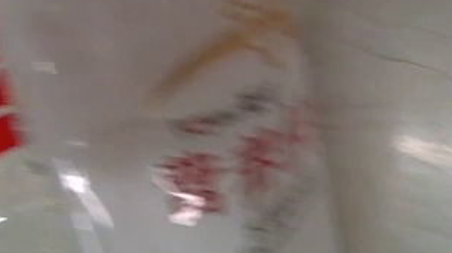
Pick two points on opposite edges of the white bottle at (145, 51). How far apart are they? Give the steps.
Actual size ≈ 5.6 cm
Opposite edges: (13, 79), (294, 20)
Size in pixels = √((294 − 13)² + (79 − 20)²) = 287 px
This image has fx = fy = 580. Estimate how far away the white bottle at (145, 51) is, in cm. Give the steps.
Distance = focal length × actual size / size in pixels = 580 × 5.6 / 287 = 11.3 cm
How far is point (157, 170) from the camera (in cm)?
10.8
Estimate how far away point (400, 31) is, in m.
0.14
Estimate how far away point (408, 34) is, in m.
0.14
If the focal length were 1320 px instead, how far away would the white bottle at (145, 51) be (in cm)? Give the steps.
Distance = focal length × actual size / size in pixels = 1320 × 5.6 / 287 = 25.8 cm
